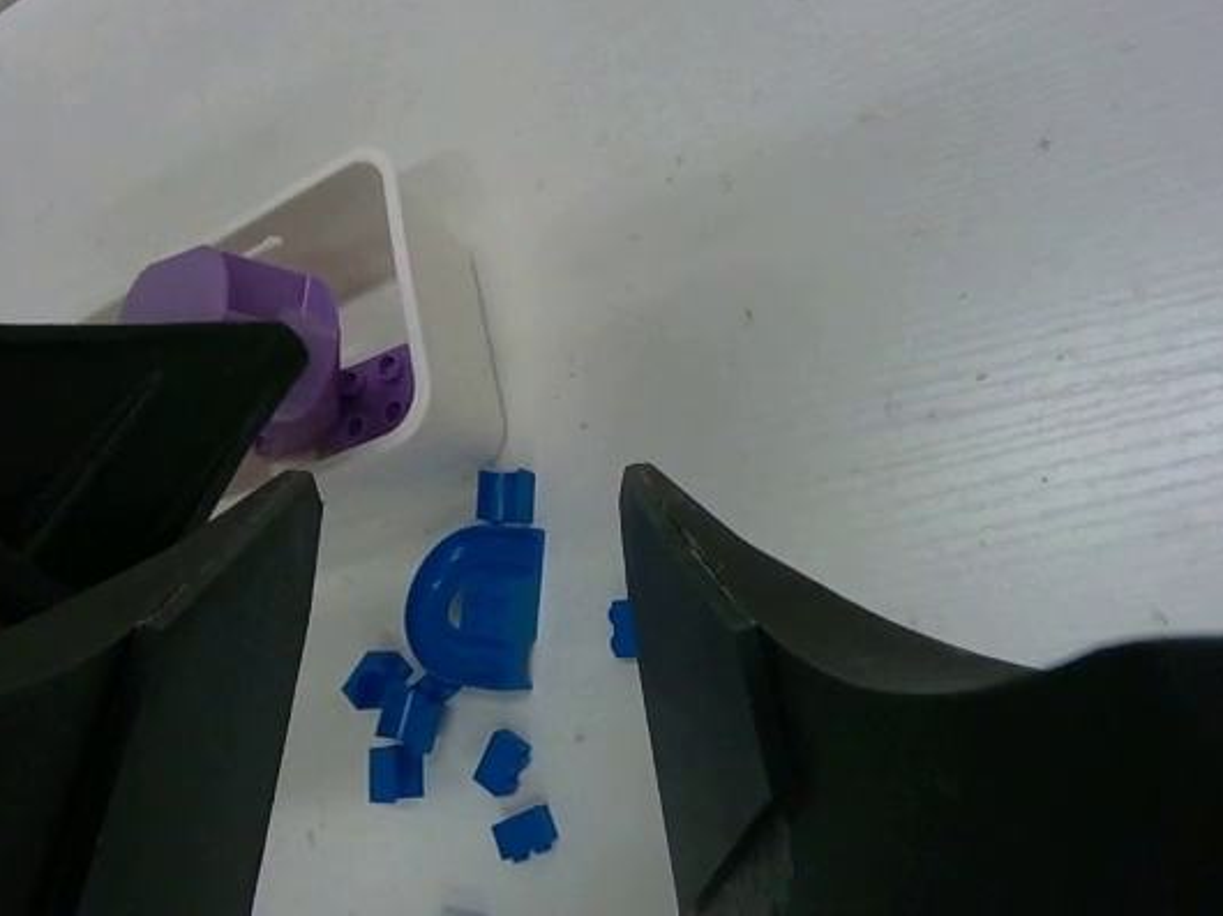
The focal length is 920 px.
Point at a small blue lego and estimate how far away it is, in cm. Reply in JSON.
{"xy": [508, 753], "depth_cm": 26.3}
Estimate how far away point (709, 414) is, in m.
0.266
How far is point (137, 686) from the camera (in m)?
0.076
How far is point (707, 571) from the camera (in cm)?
9.7
